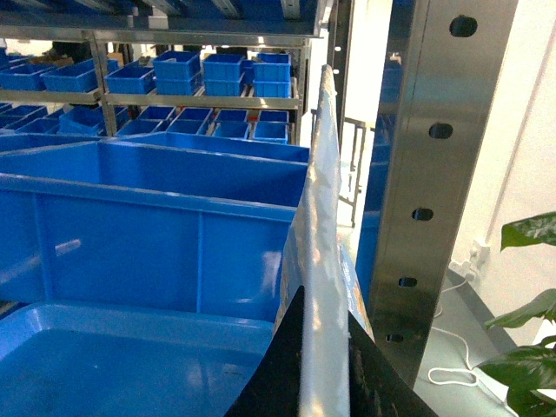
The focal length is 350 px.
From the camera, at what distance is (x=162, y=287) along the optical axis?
417 millimetres

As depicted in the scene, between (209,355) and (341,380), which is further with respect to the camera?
(209,355)

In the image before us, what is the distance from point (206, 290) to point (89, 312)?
5.70 inches

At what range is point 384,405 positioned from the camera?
6.1 cm

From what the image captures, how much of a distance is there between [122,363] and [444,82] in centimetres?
39.4

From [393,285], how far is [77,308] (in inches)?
14.87

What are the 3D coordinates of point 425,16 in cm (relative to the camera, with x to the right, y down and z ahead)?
(6.8, -9.6, 16.7)

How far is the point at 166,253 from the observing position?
0.402m

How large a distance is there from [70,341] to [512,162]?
154.2cm

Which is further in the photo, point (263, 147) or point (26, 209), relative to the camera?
point (263, 147)

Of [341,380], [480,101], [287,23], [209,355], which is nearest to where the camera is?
[341,380]

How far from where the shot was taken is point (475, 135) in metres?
0.186

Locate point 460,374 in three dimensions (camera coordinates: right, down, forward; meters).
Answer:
(0.686, 0.621, 1.348)

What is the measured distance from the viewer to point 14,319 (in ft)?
1.286

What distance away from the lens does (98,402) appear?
32.5cm

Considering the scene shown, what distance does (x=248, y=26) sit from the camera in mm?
840

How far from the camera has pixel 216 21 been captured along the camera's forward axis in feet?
2.765

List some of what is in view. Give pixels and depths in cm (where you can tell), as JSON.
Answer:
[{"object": "perforated steel post", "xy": [434, 174], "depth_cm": 19.7}, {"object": "plant", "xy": [530, 348]}]
